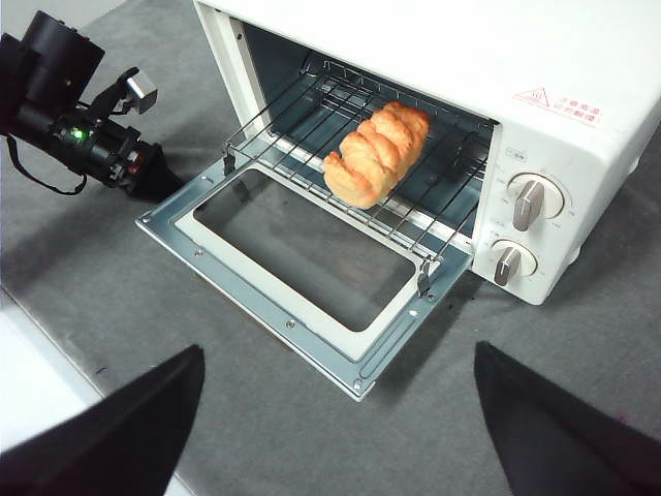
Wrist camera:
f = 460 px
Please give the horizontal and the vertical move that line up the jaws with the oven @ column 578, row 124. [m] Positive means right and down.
(+0.135, -0.041)

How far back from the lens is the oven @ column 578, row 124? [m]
0.264

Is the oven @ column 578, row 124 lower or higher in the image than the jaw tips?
higher

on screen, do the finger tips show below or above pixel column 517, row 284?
below

